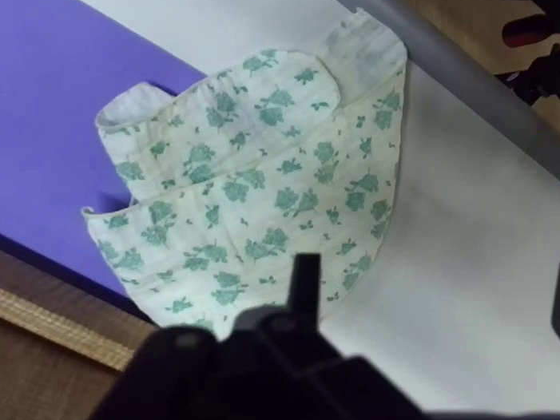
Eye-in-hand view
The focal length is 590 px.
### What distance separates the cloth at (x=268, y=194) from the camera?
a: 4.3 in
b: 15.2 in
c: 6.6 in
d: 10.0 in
b

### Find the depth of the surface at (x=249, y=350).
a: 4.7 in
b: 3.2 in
a

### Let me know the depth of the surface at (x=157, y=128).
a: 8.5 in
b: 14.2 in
b

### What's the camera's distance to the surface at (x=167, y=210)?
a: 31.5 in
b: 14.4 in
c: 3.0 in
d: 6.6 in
b

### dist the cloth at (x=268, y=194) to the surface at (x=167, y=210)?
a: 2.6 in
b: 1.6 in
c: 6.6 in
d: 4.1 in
a

